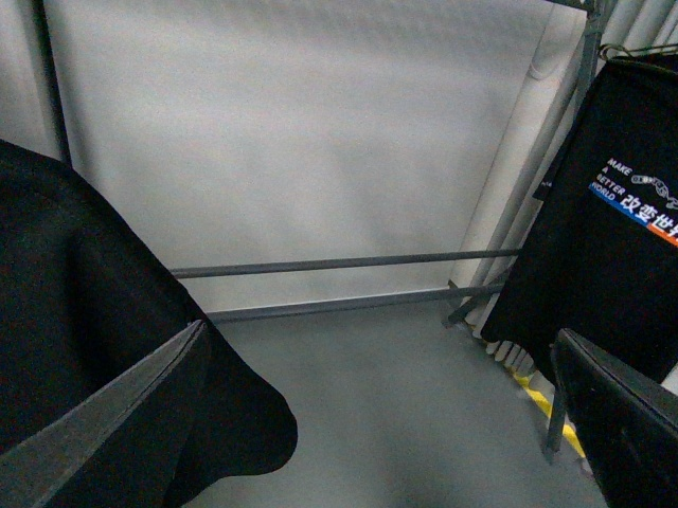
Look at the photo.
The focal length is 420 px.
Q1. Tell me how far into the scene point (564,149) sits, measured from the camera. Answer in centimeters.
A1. 99.7 cm

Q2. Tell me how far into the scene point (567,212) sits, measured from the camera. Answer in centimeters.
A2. 100.0 cm

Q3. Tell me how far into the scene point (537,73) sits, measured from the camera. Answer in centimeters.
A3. 128.5 cm

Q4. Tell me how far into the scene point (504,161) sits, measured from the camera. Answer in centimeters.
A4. 146.9 cm

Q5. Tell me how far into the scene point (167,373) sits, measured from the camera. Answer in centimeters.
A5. 8.0 cm

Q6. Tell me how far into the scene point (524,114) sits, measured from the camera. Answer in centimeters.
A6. 136.0 cm

